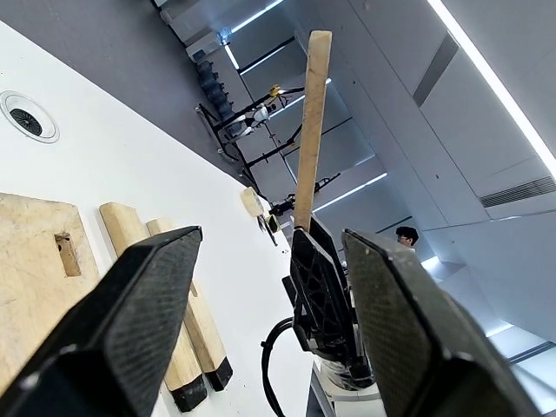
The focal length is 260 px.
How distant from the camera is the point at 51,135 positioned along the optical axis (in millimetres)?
286

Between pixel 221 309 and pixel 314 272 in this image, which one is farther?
pixel 221 309

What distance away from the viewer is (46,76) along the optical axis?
1.055 ft

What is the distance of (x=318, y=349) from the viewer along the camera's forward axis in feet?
0.661

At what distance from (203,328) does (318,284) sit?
0.233 m

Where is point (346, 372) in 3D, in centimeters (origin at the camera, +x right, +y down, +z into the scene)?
(5.5, 12.1, 21.2)

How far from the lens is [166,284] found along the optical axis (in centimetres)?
7.4

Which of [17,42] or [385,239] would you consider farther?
[17,42]

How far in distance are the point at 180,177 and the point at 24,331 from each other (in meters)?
0.427

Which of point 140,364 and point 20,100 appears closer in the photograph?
point 140,364

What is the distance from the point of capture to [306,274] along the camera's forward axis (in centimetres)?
17.3

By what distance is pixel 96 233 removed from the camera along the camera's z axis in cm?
28.1

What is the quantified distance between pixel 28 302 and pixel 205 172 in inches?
22.89

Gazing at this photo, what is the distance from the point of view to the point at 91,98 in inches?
15.26

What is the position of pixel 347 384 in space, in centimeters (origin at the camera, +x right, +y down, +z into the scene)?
(5.9, 13.9, 22.6)

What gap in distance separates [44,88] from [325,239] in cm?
37.7

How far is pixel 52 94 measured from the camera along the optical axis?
317 mm

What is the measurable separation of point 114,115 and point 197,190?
220mm

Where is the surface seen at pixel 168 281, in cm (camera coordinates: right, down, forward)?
(-3.1, 1.7, 7.5)

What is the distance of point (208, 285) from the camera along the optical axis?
0.451m

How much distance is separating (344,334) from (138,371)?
15.8 centimetres

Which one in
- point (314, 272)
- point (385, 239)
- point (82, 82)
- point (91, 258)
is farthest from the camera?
point (82, 82)

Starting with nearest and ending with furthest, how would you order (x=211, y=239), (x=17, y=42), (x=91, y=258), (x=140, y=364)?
(x=140, y=364), (x=91, y=258), (x=17, y=42), (x=211, y=239)
